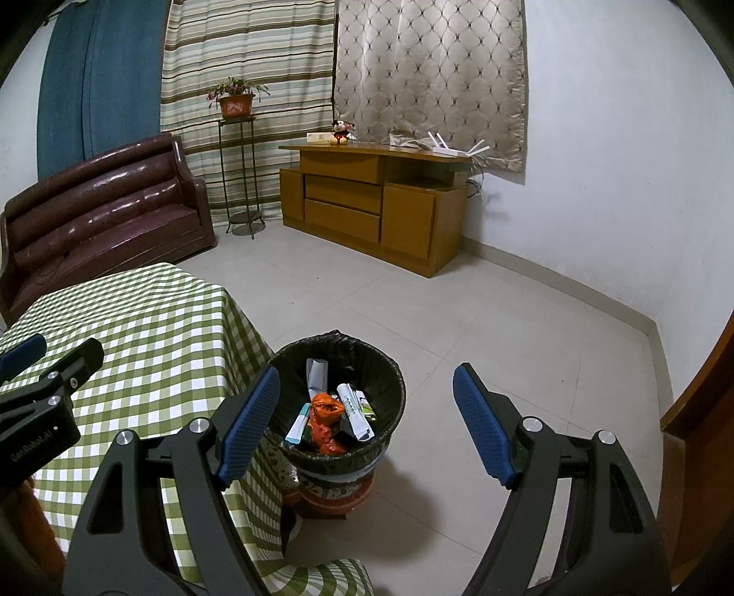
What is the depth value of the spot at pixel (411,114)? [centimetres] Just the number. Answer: 149.9
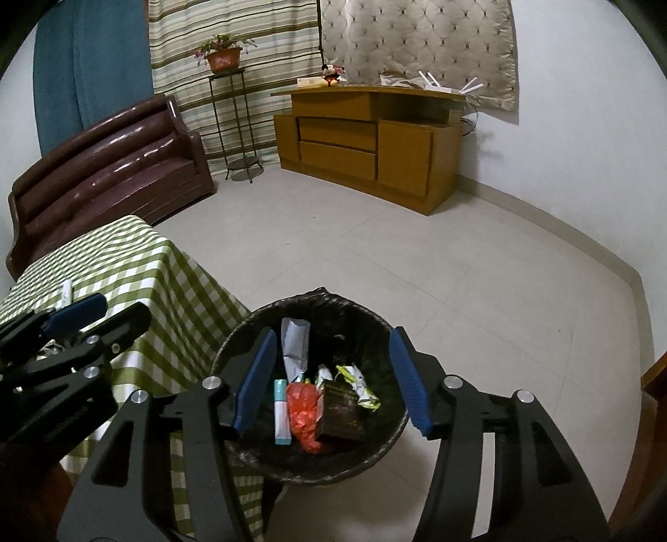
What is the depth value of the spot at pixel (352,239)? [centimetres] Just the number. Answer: 114.7
